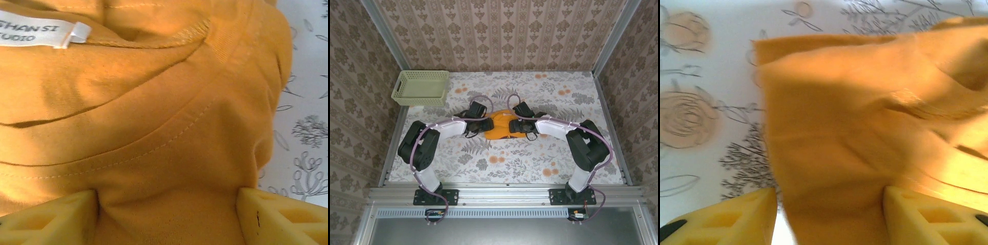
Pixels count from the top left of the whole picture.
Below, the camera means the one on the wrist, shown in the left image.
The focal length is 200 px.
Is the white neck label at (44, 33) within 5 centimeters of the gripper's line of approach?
no
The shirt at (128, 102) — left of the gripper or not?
yes
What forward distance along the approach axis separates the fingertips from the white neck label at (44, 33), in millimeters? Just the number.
31
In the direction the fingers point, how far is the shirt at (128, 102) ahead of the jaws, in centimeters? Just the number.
1.3
